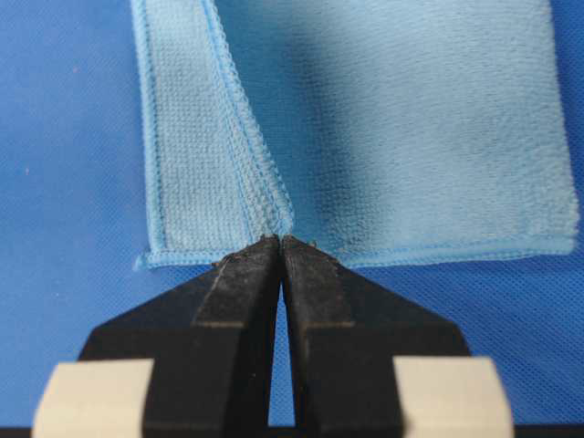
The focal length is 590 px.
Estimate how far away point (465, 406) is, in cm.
7.6
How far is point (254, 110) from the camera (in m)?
0.207
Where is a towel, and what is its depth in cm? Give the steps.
Position in the image: (411, 146)
Endpoints: (144, 133), (564, 131)
Size in pixels = √((564 − 144)² + (133 − 131)²) = 420 px
Physical size ≈ 14.1 cm
Depth = focal length × physical size ÷ size in pixels = 590 × 14.1 ÷ 420 = 19.8 cm
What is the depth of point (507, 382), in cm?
20.4
